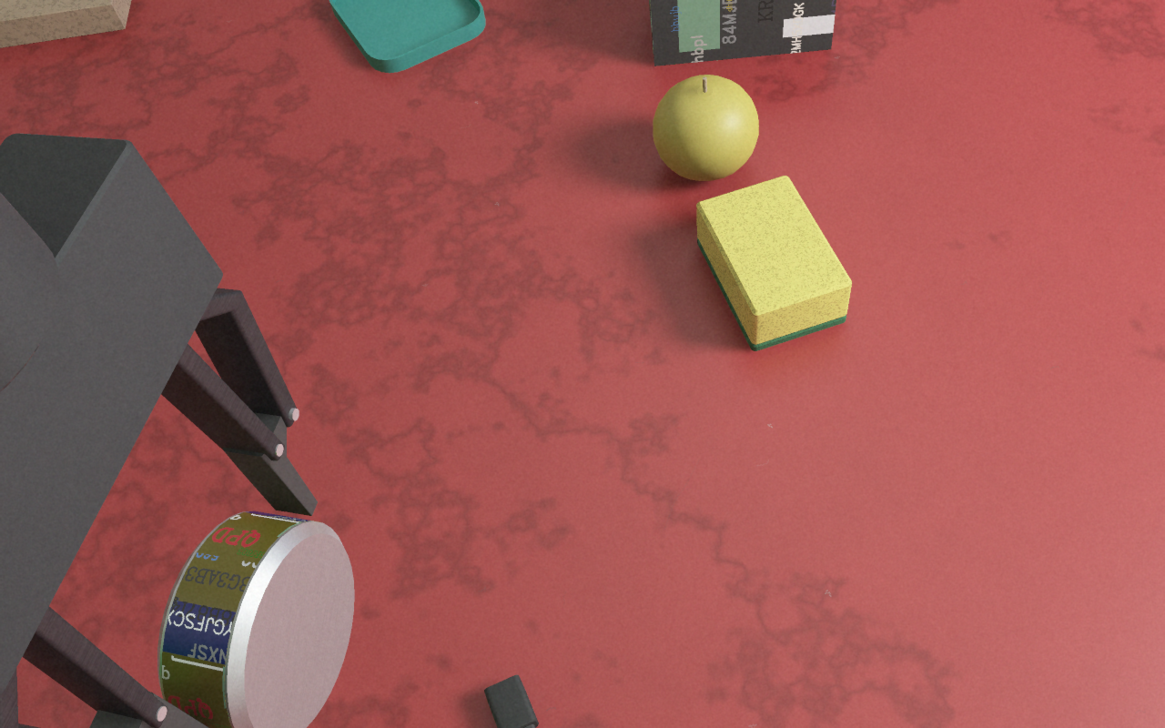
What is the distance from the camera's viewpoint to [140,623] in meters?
0.577

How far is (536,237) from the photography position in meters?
0.700

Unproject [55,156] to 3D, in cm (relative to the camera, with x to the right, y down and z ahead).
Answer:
(-13.9, -5.5, 28.8)

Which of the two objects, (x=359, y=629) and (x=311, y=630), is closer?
(x=311, y=630)

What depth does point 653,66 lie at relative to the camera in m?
0.779

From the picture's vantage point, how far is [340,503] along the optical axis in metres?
0.605

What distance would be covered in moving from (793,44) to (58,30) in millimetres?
572

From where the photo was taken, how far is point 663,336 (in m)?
0.646

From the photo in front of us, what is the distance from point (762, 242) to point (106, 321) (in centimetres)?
41.8

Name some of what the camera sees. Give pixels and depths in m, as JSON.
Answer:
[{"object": "sponge", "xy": [772, 263], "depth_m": 0.620}]

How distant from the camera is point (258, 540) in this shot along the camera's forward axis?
1.280ft

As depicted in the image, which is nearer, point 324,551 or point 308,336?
point 324,551

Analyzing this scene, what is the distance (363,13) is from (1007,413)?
1.833ft

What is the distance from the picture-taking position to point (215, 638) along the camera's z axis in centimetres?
37.0

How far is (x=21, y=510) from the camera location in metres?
0.262

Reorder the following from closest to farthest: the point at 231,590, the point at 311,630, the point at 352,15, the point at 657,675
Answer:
the point at 231,590 < the point at 311,630 < the point at 657,675 < the point at 352,15

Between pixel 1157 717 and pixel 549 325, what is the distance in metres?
0.375

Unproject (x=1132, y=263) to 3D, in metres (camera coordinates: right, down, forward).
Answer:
(0.324, -0.059, 0.641)
